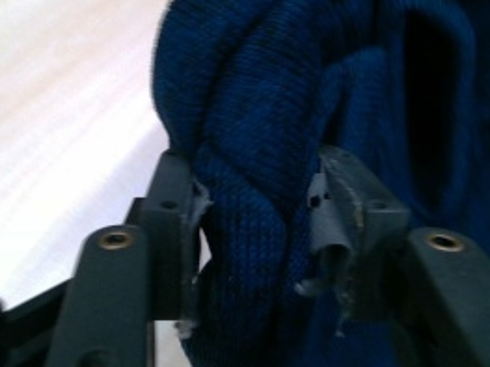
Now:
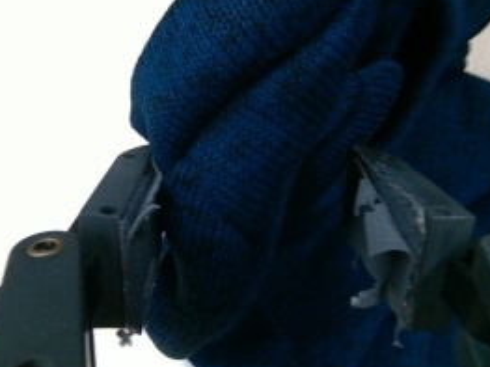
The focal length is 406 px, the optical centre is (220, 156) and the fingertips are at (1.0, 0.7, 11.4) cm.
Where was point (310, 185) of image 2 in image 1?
[399, 284]
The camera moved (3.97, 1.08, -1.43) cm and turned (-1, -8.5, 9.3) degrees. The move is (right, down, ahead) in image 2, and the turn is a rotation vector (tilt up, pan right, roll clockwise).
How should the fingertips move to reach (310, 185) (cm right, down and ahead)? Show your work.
Match in image 1: (399, 284)
Lens distortion: small
Corrected for the turn = (399, 284) rotated by (1, 8.5, -9.3) degrees = (495, 249)
Shift in x = 495 - 310 = 185 px
Pixels from centre = 495 - 220 = 275 px
Depth = (focal length × move right - pixels from centre × move ahead) / shift = (406 × 3.97 - 275 × (-1.43)) / 185 = (1611.82 - (-393.25)) / 185 = 2005.07 / 185 = 10.8 cm
Right of the camera = (x - centre x) × depth / focal length = (310 - 220) × 10.8 / 406 = 2.4 cm
Down from the camera = (y - centre y) × depth / focal length = (185 - 156) × 10.8 / 406 = 0.8 cm
From the fingertips = (right, down, depth) - fingertips = (2.4, 0.8, 10.8) - (1.0, 0.7, 11.4) = (1.4, 0.1, -0.6) cm
Between the fingers? yes
